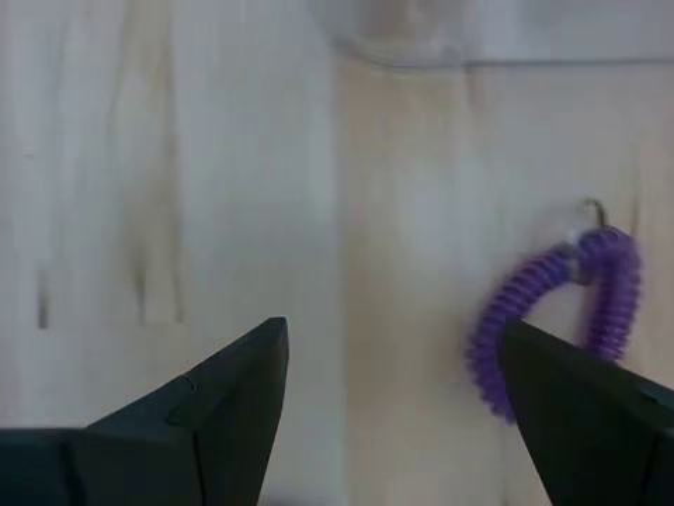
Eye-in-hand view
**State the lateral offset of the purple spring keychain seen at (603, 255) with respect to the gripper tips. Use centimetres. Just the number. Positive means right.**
6

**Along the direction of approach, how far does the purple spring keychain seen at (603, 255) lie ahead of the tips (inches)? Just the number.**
1

